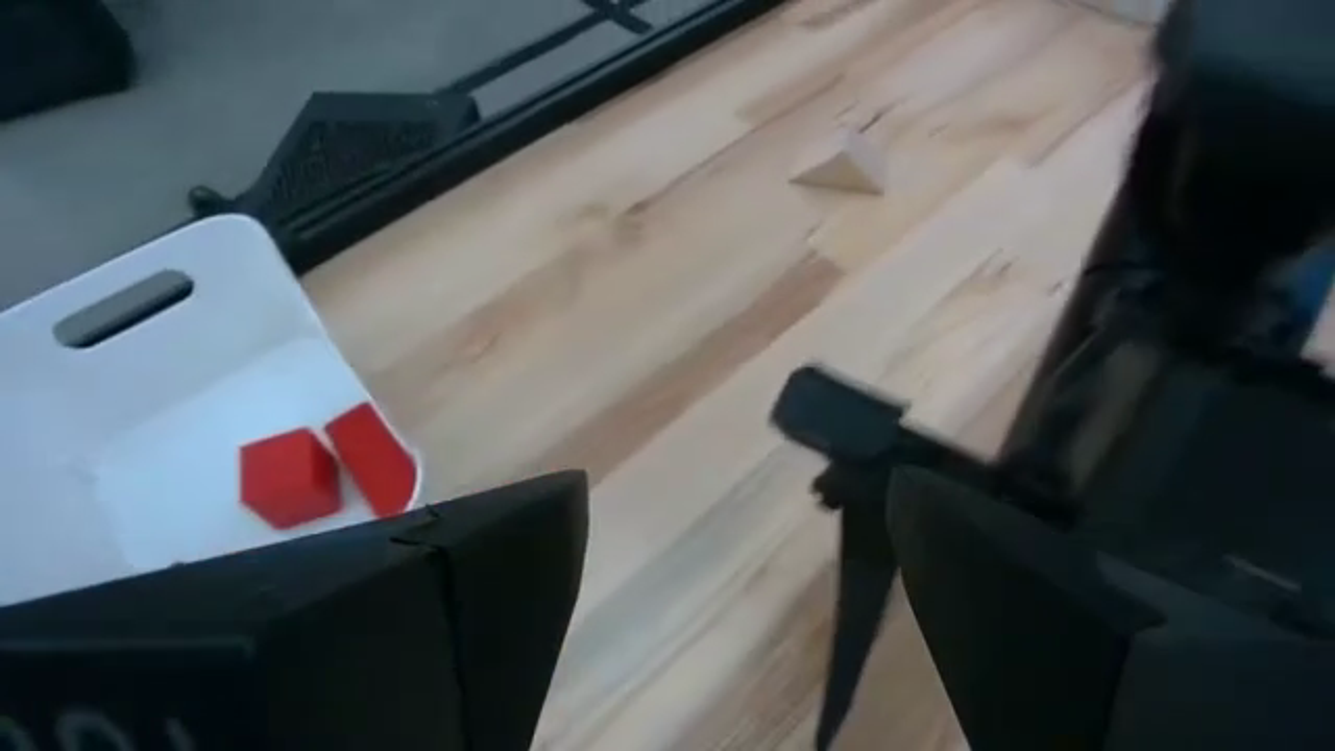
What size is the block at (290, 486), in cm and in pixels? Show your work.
True span ≈ 4.0 cm
Edges: (274, 437), (302, 522)
Apparent span = √((302 - 274)² + (522 - 437)²) = 89 px
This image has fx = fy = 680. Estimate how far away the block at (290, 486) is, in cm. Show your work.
Distance from the camera = focal length · true span / apparent span = 680 · 4.0 / 89 = 30.6 cm
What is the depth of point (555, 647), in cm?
8.9
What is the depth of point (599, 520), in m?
0.30
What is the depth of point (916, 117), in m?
0.46
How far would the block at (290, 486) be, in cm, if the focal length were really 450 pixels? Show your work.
Distance from the camera = focal length · true span / apparent span = 450 · 4.0 / 89 = 20.2 cm
